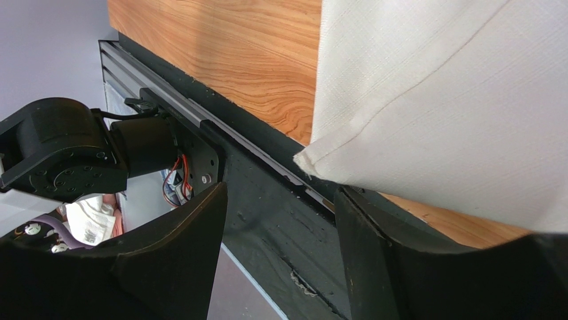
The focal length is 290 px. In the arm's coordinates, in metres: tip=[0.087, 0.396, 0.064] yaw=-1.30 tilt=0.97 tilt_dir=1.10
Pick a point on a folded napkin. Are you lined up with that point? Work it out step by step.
Folded napkin: pixel (453, 86)
Going straight down, the gripper lands at: (338, 170)
Offset right in the picture ≈ 0.058 m
Offset up in the picture ≈ 0.053 m
Picture right, in the arm's axes = (cos(yaw), sin(yaw)) = (cos(-1.30), sin(-1.30)) = (0.267, -0.964)
Picture up, in the arm's axes = (-sin(yaw), cos(yaw)) = (0.964, 0.267)
Move = offset right × picture right + offset up × picture up = 0.058 × (0.267, -0.964) + 0.053 × (0.964, 0.267) = (0.067, -0.042) m
New position = tip + move = (0.087, 0.396) + (0.067, -0.042) = (0.154, 0.354) m
Length of the move = √(0.067² + (-0.042)²) = 0.079 m
Lined up (within 0.02 m)? 0.079 ≥ 0.02, so no
